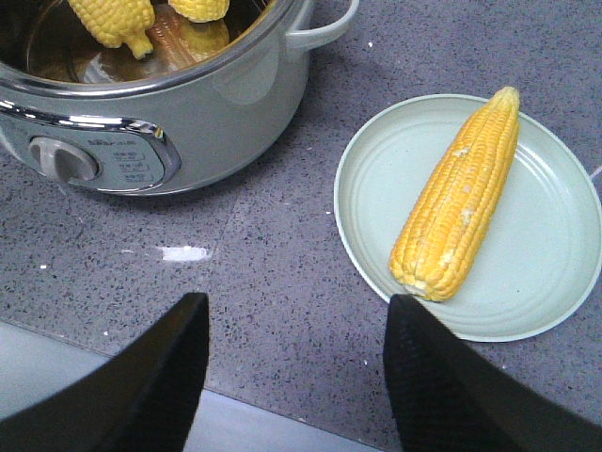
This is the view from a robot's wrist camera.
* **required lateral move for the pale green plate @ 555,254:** right
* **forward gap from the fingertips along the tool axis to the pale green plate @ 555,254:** 21.1 cm
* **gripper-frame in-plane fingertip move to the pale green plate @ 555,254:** right: 19.0 cm and down: 8.5 cm
